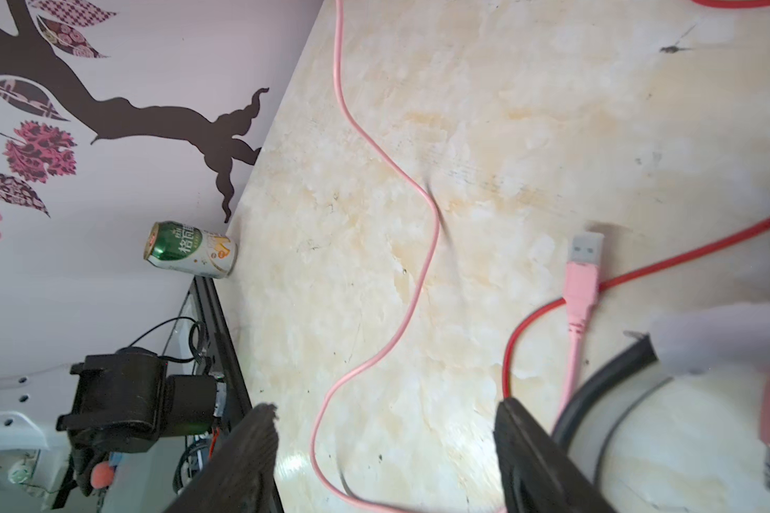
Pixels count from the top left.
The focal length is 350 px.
To drag a selection box from the center of the USB plug at [582, 273] to the center of the black headband at [598, 397] in top-origin pixel coordinates, would the y displacement be negative or positive? Format: JSON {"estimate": "positive"}
If a tool sits on the right side of the black headband at [598, 397] in the camera's view and pushes it sideways, will the black headband at [598, 397] move away from the gripper? Format: JSON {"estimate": "no"}
Relative to the USB plug at [582, 273], which way, right or left in the camera view, is the gripper's sideways misalignment? Format: JSON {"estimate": "left"}
